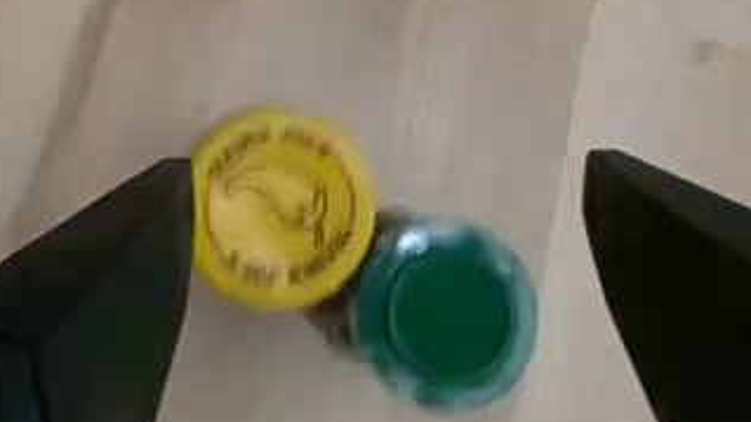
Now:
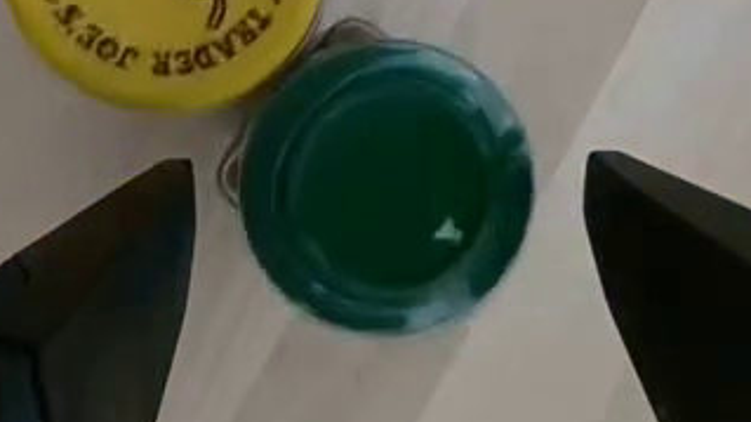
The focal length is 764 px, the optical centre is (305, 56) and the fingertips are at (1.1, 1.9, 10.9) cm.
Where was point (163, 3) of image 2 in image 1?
[286, 239]
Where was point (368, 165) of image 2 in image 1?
[434, 305]
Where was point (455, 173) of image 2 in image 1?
[486, 298]
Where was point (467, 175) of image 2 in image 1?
[493, 298]
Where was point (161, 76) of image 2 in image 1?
[295, 284]
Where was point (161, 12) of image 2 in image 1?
[286, 245]
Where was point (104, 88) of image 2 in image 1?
[263, 300]
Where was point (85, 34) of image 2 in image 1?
[245, 269]
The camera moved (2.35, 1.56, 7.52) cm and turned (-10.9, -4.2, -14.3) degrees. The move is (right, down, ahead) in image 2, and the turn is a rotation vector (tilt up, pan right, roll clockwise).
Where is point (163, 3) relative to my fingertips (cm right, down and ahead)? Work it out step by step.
In image 1: (286, 239)
Lens distortion: small
Corrected for the turn = (286, 239) rotated by (10.9, 4.2, 14.3) degrees = (316, 88)
Parallax in x = 316 − 163 = 153 px
Pixels from centre = 316 − 305 = 11 px
Depth = (focal length × move right − pixels from centre × move ahead) / parallax = (764 × 2.35 − 11 × 7.52) / 153 = (1795.4 − 82.72) / 153 = 1712.68 / 153 = 11.2 cm
Right of the camera = (x − centre x) × depth / focal length = (163 − 305) × 11.2 / 764 = -2.1 cm
Down from the camera = (y − centre y) × depth / focal length = (3 − 56) × 11.2 / 764 = -0.8 cm
Offset = (right, down, depth) − fingertips = (-2.1, -0.8, 11.2) − (1.1, 1.9, 10.9) = (-3.2, -2.7, 0.3) cm
If I closed now, would that point be between the fingertips? no
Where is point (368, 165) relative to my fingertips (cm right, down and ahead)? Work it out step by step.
In image 1: (434, 305)
Lens distortion: small
Corrected for the turn = (434, 305) rotated by (10.9, 4.2, 14.3) degrees = (439, 185)
Parallax in x = 439 − 368 = 71 px
Pixels from centre = 439 − 305 = 134 px
Depth = (focal length × move right − pixels from centre × move ahead) / parallax = (764 × 2.35 − 134 × 7.52) / 71 = (1795.4 − 1007.68) / 71 = 787.72 / 71 = 11.1 cm
Right of the camera = (x − centre x) × depth / focal length = (368 − 305) × 11.1 / 764 = 0.9 cm
Down from the camera = (y − centre y) × depth / focal length = (165 − 56) × 11.1 / 764 = 1.6 cm
Offset = (right, down, depth) − fingertips = (0.9, 1.6, 11.1) − (1.1, 1.9, 10.9) = (-0.2, -0.3, 0.2) cm
If I closed now, would that point be between the fingertips? yes
